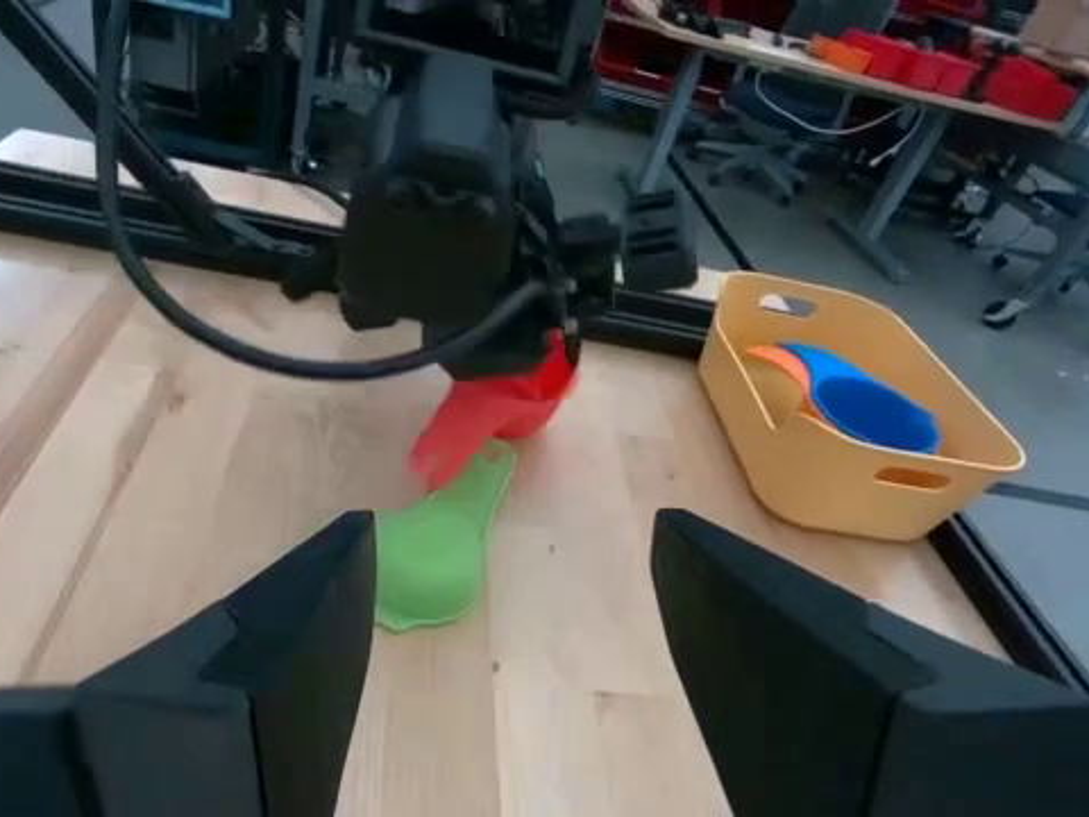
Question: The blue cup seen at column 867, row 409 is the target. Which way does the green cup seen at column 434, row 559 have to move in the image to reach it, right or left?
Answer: Right.

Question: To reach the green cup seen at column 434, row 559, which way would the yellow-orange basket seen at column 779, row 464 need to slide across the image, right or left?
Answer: Left.

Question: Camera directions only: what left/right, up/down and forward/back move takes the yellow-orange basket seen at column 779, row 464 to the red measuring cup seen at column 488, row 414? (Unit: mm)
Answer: Left 177 mm, up 30 mm and back 54 mm.

